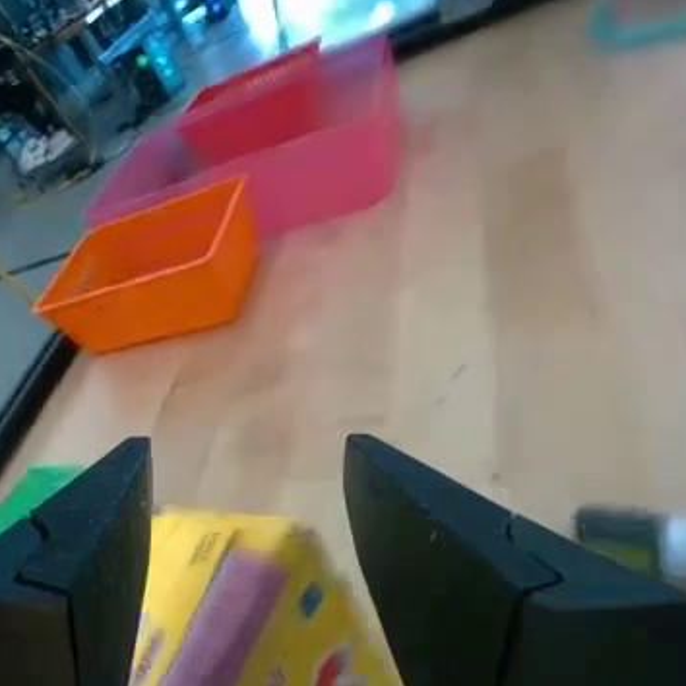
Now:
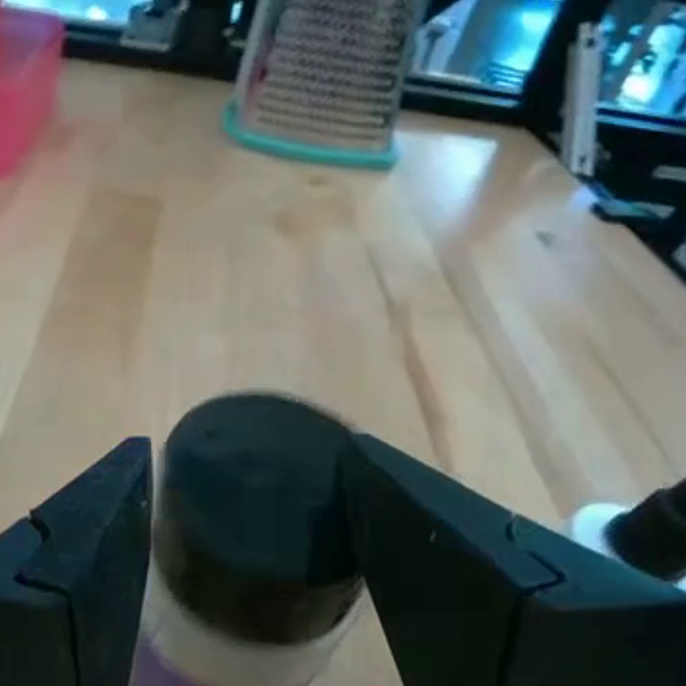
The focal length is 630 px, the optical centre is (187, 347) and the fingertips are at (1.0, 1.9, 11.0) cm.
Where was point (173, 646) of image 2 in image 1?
out of view
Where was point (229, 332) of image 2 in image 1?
out of view
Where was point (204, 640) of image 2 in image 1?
out of view
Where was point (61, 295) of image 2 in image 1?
[495, 278]
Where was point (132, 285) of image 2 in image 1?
[570, 242]
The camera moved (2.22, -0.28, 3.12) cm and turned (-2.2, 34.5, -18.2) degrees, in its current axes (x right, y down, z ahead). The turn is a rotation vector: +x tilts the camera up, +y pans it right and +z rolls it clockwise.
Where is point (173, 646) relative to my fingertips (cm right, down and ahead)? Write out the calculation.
Same point in image 1: out of view, so can't triangulate
Estimated depth ≈ 11.4 cm
Right of the camera = (x - centre x) * depth / focal length = (173 - 187) * 11.4 / 630 = -0.3 cm
Down from the camera = (y - centre y) * depth / focal length = (646 - 347) * 11.4 / 630 = 5.4 cm
From the fingertips = (right, down, depth) - fingertips = (-0.3, 5.4, 11.4) - (1.0, 1.9, 11.0) = (-1.3, 3.5, 0.4) cm
Would closing now pinch that exact spot? no
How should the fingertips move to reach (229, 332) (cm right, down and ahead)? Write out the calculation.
Same point in image 1: out of view, so can't triangulate
Estimated depth ≈ 32.3 cm
Right of the camera = (x - centre x) * depth / focal length = (229 - 187) * 32.3 / 630 = 2.2 cm
Down from the camera = (y - centre y) * depth / focal length = (332 - 347) * 32.3 / 630 = -0.8 cm
From the fingertips = (right, down, depth) - fingertips = (2.2, -0.8, 32.3) - (1.0, 1.9, 11.0) = (1.2, -2.7, 21.3) cm
Would closing now pinch that exact spot? no
